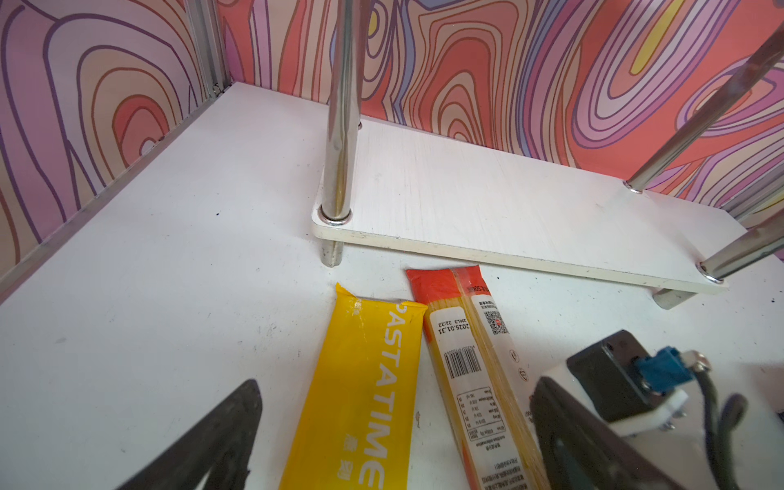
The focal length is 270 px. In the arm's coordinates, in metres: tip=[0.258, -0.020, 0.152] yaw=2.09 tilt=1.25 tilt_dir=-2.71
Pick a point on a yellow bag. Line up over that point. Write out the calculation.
Yellow bag: pixel (364, 382)
Going straight down, the gripper lands at: (346, 459)
Offset right in the picture ≈ 0.008 m
Offset up in the picture ≈ 0.044 m
Picture right, in the arm's axes = (cos(yaw), sin(yaw)) = (cos(2.09), sin(2.09)) = (-0.496, 0.868)
Picture up, in the arm's axes = (-sin(yaw), cos(yaw)) = (-0.868, -0.496)
Move = offset right × picture right + offset up × picture up = 0.008 × (-0.496, 0.868) + 0.044 × (-0.868, -0.496) = (-0.042, -0.015) m
Goal = tip + move = (0.258, -0.020) + (-0.042, -0.015) = (0.216, -0.035) m
Length of the move = √((-0.042)² + (-0.015)²) = 0.045 m
Lined up before the move (within 0.02 m)? 0.045 ≥ 0.02, so no
